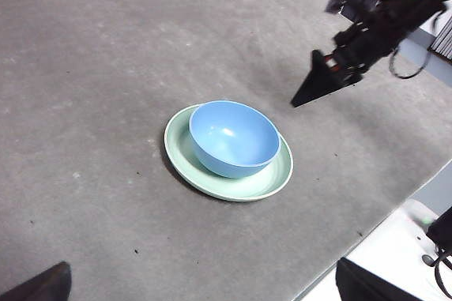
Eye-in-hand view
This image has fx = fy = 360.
The left/right displacement of the green plate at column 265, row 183 relative to the tool tip is eighty-eight millimetres to the right.
The forward distance from the fingertips along the tool axis to the green plate is three hundred ninety-six millimetres.
